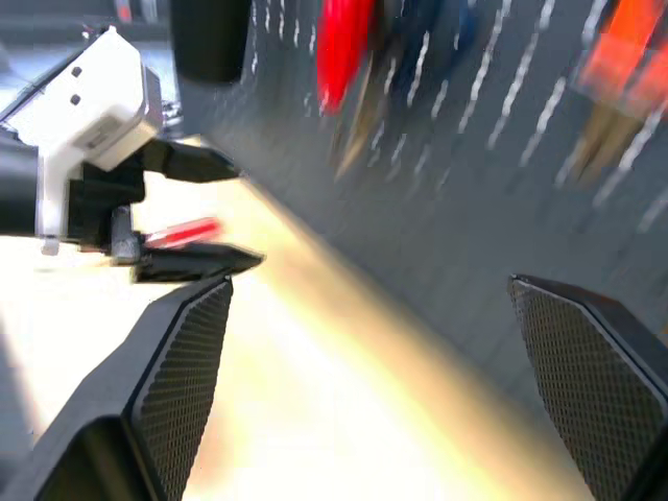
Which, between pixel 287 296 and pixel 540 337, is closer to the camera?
pixel 540 337

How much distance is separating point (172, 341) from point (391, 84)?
10.48 inches

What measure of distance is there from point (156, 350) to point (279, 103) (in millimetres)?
416

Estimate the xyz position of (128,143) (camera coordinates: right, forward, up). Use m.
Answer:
(-0.098, 0.201, 0.052)

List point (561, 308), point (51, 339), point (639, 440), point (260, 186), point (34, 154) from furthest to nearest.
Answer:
point (260, 186) > point (51, 339) > point (34, 154) > point (561, 308) > point (639, 440)

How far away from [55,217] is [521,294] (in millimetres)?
216

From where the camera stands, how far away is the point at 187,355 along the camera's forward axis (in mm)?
75

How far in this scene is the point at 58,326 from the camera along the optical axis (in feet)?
1.178

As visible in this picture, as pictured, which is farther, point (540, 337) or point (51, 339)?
point (51, 339)

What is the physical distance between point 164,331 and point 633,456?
0.078 m

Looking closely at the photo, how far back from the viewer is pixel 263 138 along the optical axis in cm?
50.4

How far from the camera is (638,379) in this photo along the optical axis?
61 millimetres

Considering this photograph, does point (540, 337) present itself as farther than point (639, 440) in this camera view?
Yes

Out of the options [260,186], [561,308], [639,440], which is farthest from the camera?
[260,186]

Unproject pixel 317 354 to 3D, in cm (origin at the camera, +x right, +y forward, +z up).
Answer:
(-0.9, 35.8, -9.2)

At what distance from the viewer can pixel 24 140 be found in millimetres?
199

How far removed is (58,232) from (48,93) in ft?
0.222

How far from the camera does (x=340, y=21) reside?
241mm

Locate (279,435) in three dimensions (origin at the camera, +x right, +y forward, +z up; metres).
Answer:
(-0.036, 0.304, -0.140)

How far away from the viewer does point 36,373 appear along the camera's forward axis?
12.61 inches

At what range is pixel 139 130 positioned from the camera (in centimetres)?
19.5

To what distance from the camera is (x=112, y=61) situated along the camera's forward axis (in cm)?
18.4

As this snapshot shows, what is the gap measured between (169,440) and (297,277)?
353 mm
